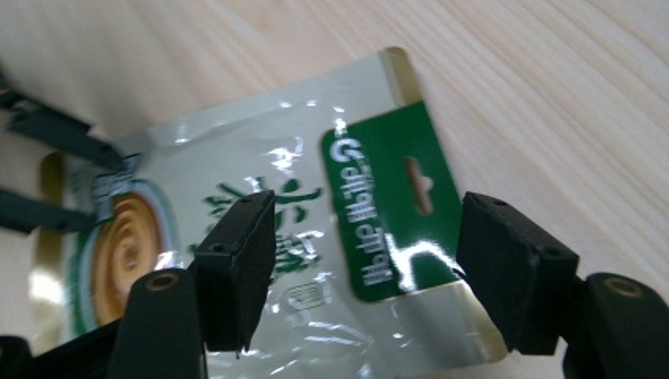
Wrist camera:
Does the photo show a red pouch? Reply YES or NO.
NO.
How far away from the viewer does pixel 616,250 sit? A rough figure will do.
132 mm.
